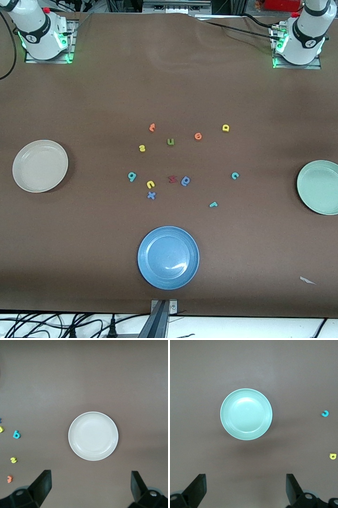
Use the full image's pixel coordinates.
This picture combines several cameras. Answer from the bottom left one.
How far would my fingertips travel in a straight line to get to the beige plate near column 92, row 436?
(a) 39.3 cm
(b) 58.2 cm

a

